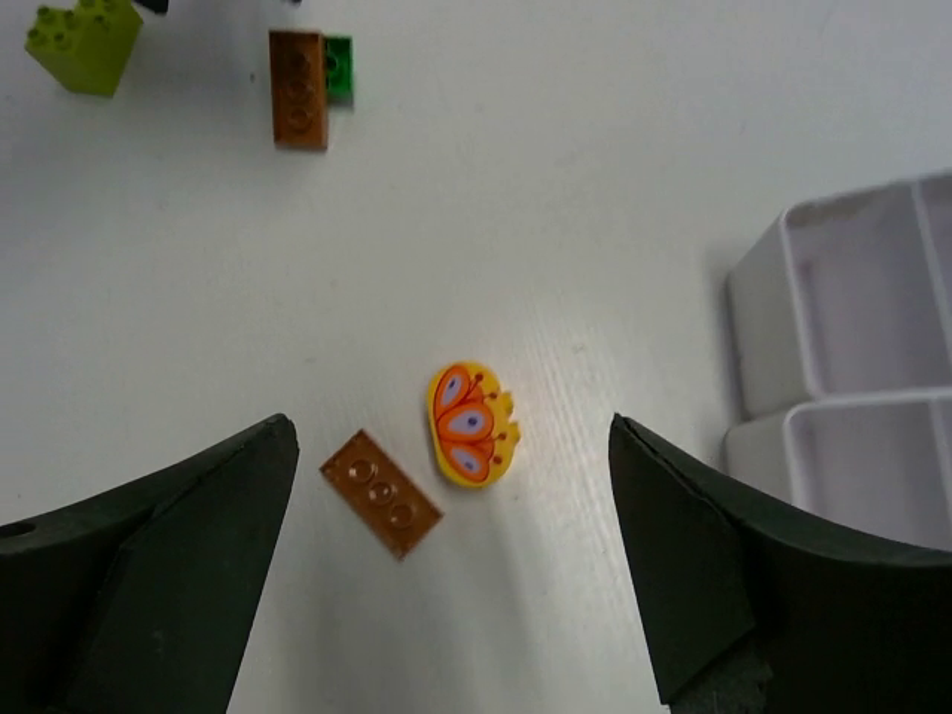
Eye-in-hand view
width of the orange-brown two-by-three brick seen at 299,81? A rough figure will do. 3 centimetres.
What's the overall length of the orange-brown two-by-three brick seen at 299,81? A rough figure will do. 6 centimetres.
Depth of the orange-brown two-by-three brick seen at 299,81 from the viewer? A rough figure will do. 35 centimetres.
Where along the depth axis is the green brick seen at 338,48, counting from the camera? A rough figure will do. 35 centimetres.
